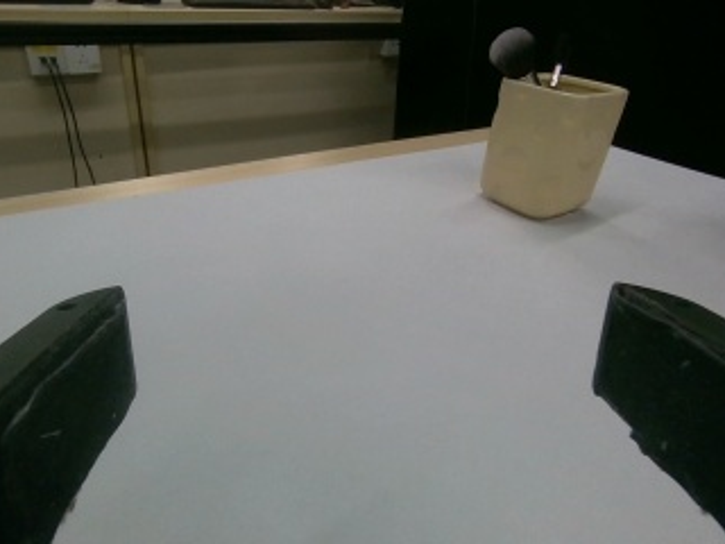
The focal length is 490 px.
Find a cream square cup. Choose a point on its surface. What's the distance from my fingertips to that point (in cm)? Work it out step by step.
Where the fingertips would meet: pixel (357, 305), depth ≈ 11.4 cm
Cream square cup: pixel (551, 143), depth ≈ 39.8 cm
Ahead = object depth - fingertip depth = 39.8 - 11.4 = 28.4 cm
Right of the fingertips ≈ 18.2 cm
Down from the fingertips ≈ -11.2 cm
Distance = √(ahead² + right² + down²) = √(28.4² + 18.2² + (-11.2)²) = 35.5 cm
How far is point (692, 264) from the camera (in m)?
0.383
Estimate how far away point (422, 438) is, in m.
0.226
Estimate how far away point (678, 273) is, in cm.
36.9
